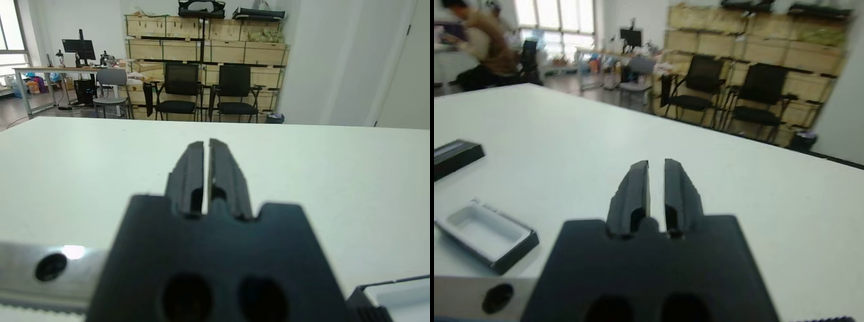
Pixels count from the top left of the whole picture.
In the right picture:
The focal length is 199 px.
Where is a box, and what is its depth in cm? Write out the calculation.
Pixel: (484, 235)
Edges: (471, 251), (501, 212)
Size in the image = sqrt((501 - 471)**2 + (251 - 212)**2) = 49 px
True size ~ 5.2 cm
Depth = focal length * true size / size in the image = 199 * 5.2 / 49 = 21.1 cm
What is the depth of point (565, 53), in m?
4.494
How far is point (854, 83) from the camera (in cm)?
208.7
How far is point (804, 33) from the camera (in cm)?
235.9
